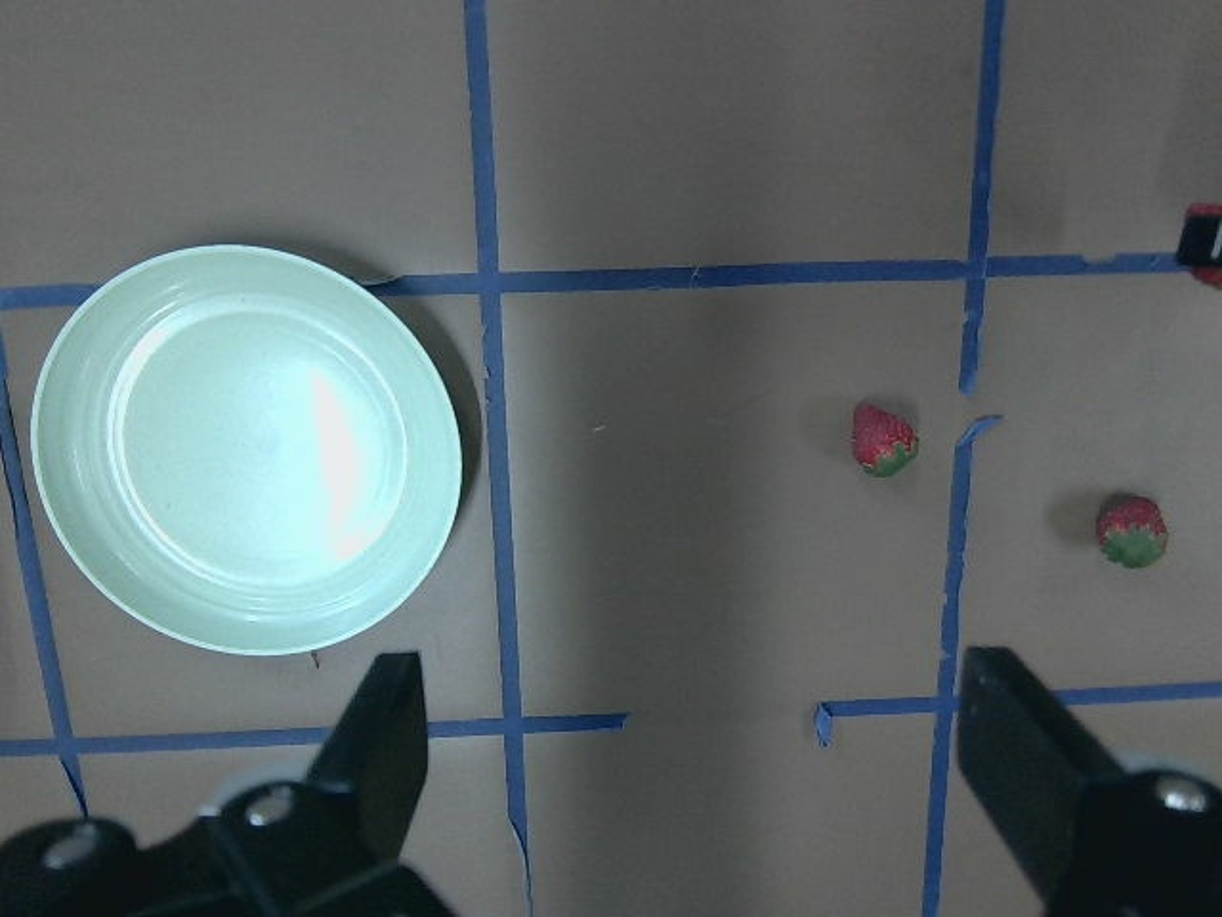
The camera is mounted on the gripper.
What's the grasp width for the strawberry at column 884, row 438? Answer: about 1.2 inches
